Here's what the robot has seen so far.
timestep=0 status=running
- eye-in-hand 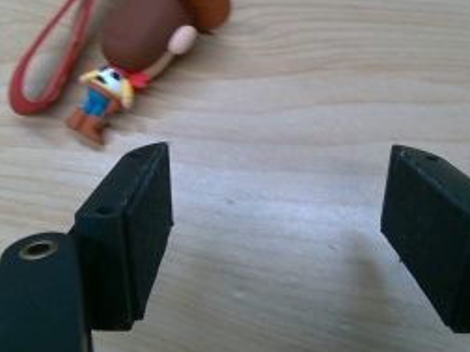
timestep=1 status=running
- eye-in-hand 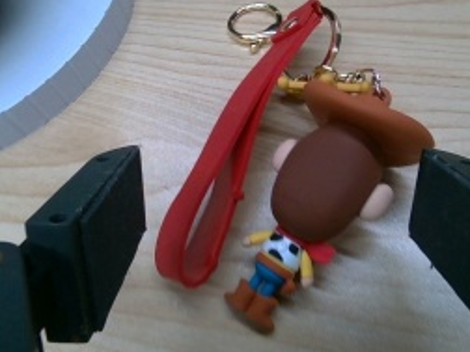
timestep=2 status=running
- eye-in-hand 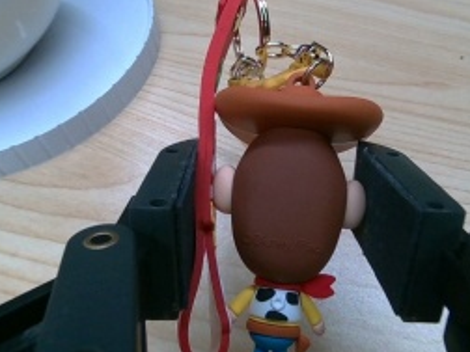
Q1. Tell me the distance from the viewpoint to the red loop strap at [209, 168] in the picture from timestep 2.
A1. 9.6cm.

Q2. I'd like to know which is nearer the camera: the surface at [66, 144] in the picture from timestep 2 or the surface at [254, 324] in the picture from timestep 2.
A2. The surface at [254, 324] in the picture from timestep 2.

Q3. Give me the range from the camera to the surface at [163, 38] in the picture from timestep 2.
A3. 21.9cm.

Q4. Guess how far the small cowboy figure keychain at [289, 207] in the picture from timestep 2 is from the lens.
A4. 8.2cm.

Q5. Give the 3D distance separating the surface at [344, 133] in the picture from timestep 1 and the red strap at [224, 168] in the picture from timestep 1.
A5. 3.9cm.

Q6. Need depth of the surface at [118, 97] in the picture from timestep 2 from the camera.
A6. 18.8cm.

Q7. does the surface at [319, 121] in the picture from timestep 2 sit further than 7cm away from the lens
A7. Yes.

